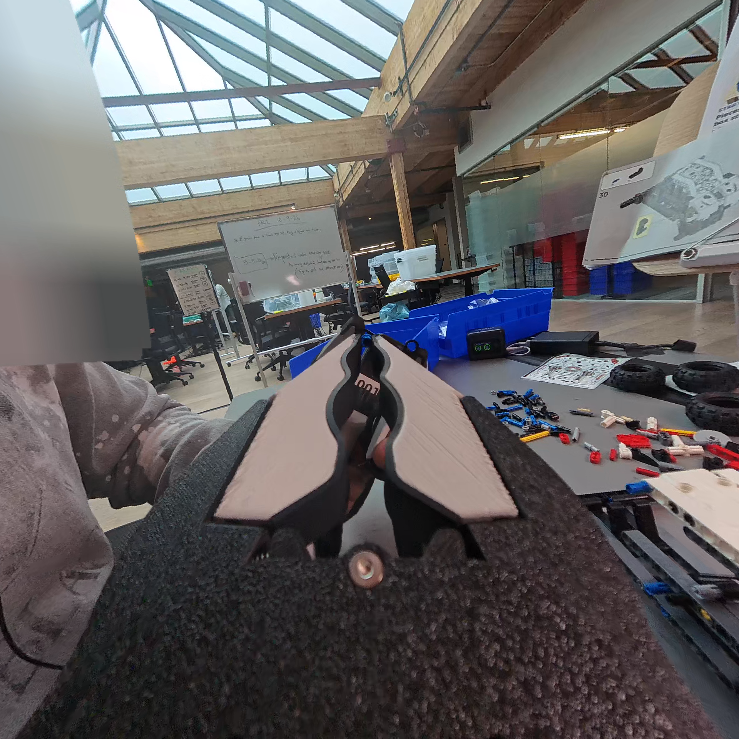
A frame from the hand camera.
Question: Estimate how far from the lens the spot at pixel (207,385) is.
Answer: 394.0 centimetres, roughly.

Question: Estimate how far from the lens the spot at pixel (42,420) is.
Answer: 23.4 centimetres, roughly.

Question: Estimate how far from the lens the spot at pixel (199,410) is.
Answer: 306.8 centimetres, roughly.

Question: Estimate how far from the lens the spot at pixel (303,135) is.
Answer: 498.1 centimetres, roughly.

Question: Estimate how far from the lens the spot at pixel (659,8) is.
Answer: 276.6 centimetres, roughly.

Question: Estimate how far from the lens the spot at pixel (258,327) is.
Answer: 334.9 centimetres, roughly.

